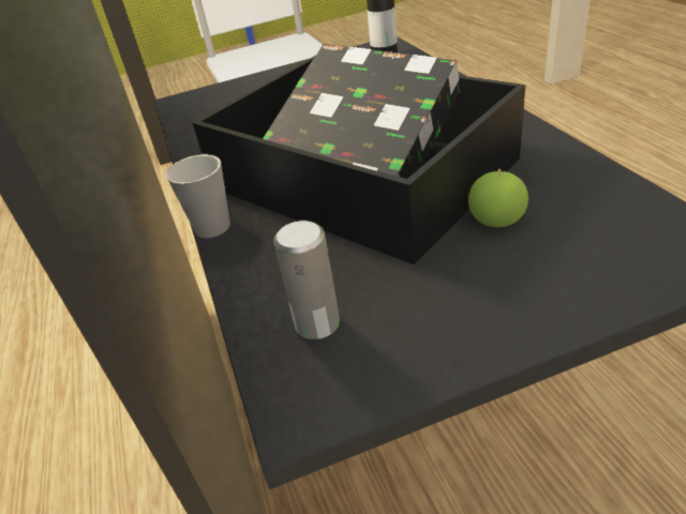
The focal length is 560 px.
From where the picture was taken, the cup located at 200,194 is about 77.4cm away.
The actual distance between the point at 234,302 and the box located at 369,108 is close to 33.3cm.
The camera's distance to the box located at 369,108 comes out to 80.2cm.
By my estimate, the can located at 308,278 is 58.2cm from the camera.
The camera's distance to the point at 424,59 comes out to 82.0cm.
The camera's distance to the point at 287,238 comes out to 57.5cm.
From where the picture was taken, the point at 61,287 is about 32.8cm away.
